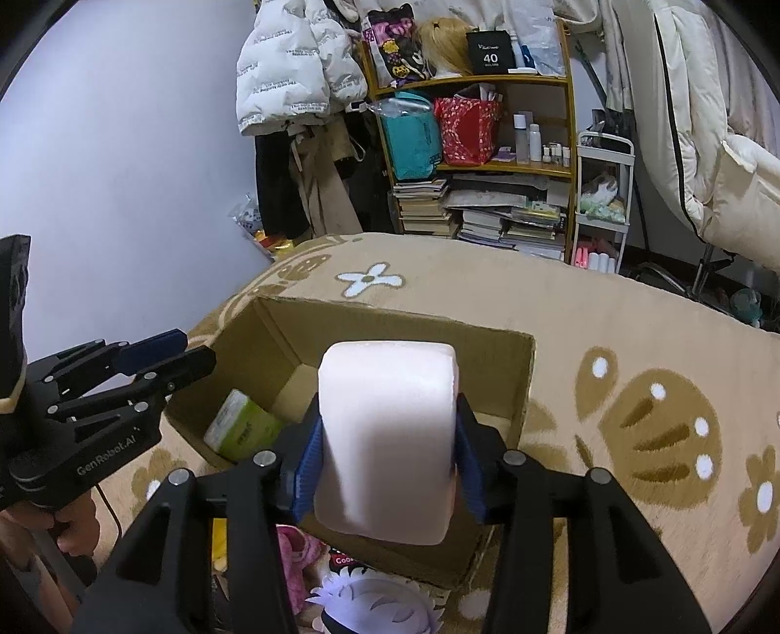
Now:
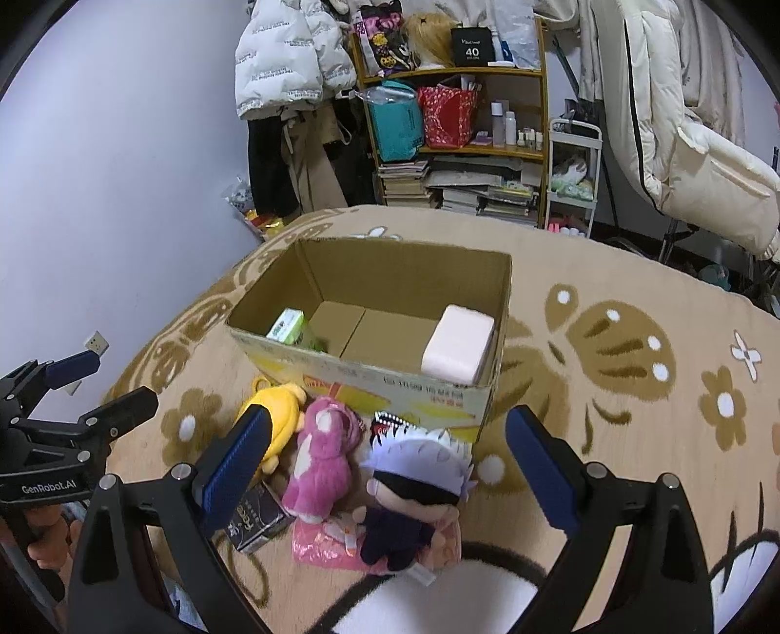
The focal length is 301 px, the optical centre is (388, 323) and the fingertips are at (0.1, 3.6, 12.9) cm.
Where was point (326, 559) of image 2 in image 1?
out of view
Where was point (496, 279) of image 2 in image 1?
[511, 367]
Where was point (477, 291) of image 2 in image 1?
[486, 383]
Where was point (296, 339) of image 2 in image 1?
[242, 432]
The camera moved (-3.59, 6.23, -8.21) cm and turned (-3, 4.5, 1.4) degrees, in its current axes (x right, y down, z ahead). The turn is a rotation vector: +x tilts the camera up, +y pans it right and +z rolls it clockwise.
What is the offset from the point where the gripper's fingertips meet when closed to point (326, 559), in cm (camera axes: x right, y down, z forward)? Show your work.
In image 1: out of view, so can't triangulate
Depth by eye ≈ 18.0 cm
Right of the camera ≈ -4.9 cm
Down from the camera ≈ 18.6 cm
Offset = (right, down, depth) − fingertips = (-4.9, 18.6, 18.0) − (0.1, 3.6, 12.9) = (-5.0, 15.0, 5.1) cm
Between the fingers? no
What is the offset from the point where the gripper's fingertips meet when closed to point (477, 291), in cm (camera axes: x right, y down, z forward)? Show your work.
In image 1: (486, 383)
Lens distortion: small
With the camera's turn undone = (486, 383) rotated by (3, -4.5, -1.4) degrees = (461, 364)
Shift in y = 364 − 291 = 73 px
Pixels from centre = 364 − 323 = 41 px
Depth = (focal length × move down − pixels from centre × move ahead) / shift = (301 × 6.23 − 41 × (-8.21)) / 73 = (1875.23 − (-336.61)) / 73 = 2211.84 / 73 = 30.3 cm
Right of the camera ≈ 9.3 cm
Down from the camera ≈ -3.3 cm
Offset = (right, down, depth) − fingertips = (9.3, -3.3, 30.3) − (0.1, 3.6, 12.9) = (9.2, -6.9, 17.4) cm
Between the fingers? no
